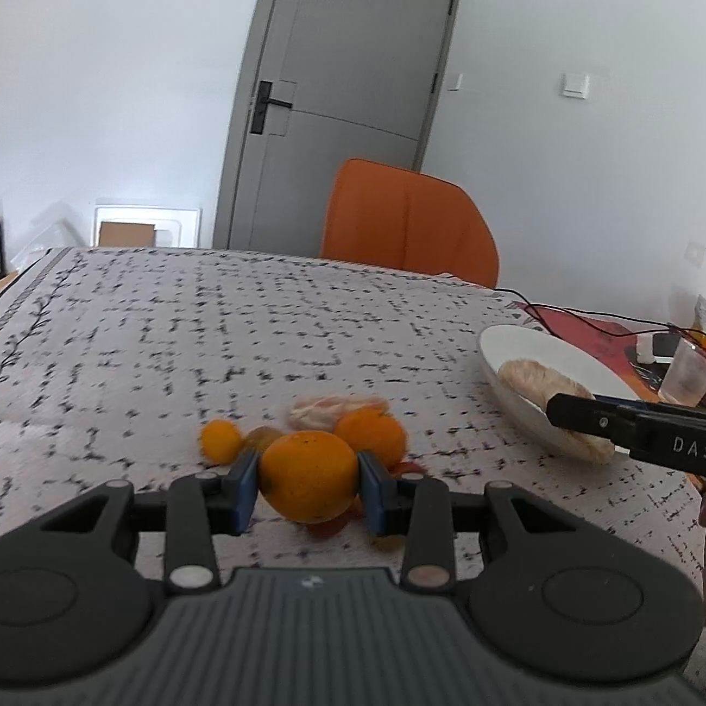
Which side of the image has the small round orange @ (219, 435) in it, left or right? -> Left.
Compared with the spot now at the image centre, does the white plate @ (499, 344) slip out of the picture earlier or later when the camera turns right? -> Later.
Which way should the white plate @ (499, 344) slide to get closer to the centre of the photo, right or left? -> Left.
